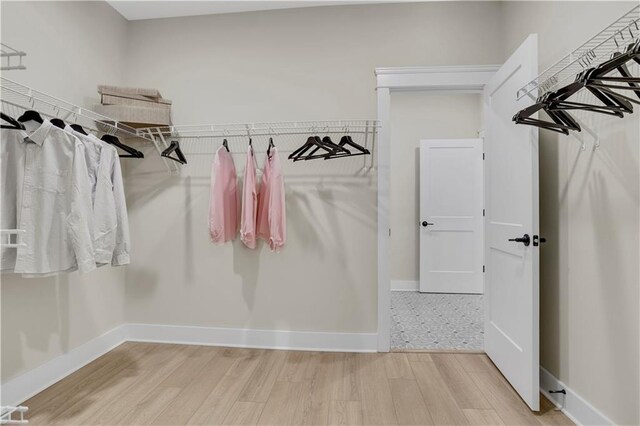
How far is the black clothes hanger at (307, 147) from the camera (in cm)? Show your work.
Edge pixels: (288, 155), (334, 151)
True span ≈ 32.7 cm
Span in the image = sqrt((334 - 288)^2 + (155 - 151)^2) = 46 px
Focal length ≈ 320 px
Depth = focal length * true span / span in the image = 320 * 32.7 / 46 = 227.5 cm
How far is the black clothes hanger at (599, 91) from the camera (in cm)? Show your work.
Edge pixels: (549, 92), (639, 103)
True span ≈ 37.1 cm
Span in the image = sqrt((639 - 549)^2 + (103 - 92)^2) = 91 px
Depth = focal length * true span / span in the image = 320 * 37.1 / 91 = 130.5 cm
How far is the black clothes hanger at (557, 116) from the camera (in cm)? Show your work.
Edge pixels: (513, 115), (580, 130)
True span ≈ 33.2 cm
Span in the image = sqrt((580 - 513)^2 + (130 - 115)^2) = 69 px
Depth = focal length * true span / span in the image = 320 * 33.2 / 69 = 154.0 cm
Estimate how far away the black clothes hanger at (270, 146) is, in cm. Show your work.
Edge pixels: (272, 137), (268, 158)
True span ≈ 15.5 cm
Span in the image = sqrt((272 - 268)^2 + (158 - 137)^2) = 21 px
Depth = focal length * true span / span in the image = 320 * 15.5 / 21 = 236.2 cm
